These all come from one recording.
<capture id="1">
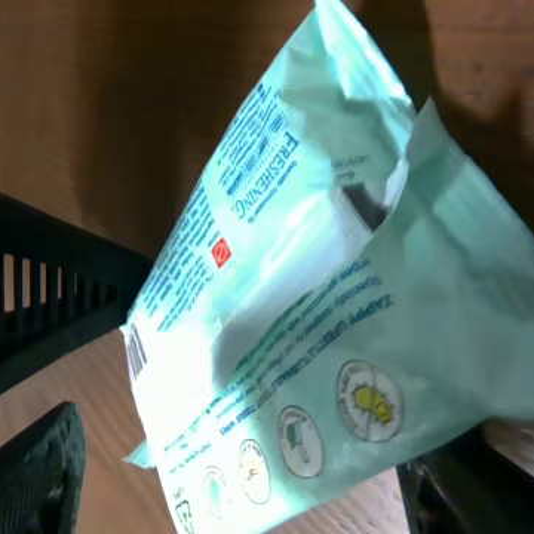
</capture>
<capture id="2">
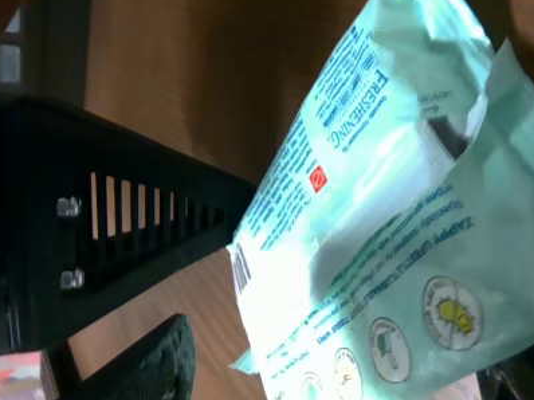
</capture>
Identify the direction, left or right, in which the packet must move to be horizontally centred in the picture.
left
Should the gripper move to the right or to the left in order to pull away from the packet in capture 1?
left
